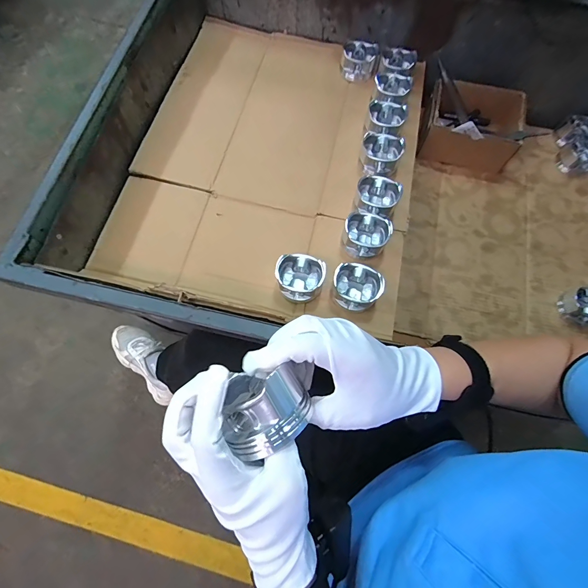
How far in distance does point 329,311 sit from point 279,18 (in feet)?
2.208

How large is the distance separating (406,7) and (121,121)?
1.979ft

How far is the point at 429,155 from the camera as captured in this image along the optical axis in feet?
2.457

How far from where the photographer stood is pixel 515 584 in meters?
0.188

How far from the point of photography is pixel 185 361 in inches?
19.45

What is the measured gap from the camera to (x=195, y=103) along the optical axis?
2.126ft

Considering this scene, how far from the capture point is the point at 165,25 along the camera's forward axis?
0.599 metres

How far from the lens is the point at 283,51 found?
2.346 feet

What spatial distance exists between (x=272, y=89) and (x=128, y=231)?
0.425 metres

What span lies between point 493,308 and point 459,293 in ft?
0.229

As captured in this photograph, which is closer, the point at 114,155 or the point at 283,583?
the point at 283,583

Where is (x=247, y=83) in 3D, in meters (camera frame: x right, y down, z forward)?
(-0.100, -0.456, 0.687)

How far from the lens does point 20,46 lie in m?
1.380

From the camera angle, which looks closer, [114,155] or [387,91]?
[114,155]

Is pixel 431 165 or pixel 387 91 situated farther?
pixel 431 165

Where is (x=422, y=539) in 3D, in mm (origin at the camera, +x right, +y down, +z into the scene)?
(96, 185, 238)

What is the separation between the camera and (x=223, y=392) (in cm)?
21.5

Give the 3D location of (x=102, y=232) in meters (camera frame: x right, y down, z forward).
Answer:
(-0.339, -0.108, 0.559)

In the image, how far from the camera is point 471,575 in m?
0.203

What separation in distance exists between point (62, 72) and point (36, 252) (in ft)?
4.698

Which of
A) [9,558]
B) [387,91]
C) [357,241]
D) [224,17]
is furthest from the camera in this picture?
[9,558]

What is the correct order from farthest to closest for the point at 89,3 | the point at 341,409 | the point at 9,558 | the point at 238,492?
the point at 89,3
the point at 9,558
the point at 341,409
the point at 238,492

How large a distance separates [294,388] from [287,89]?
2.184 ft
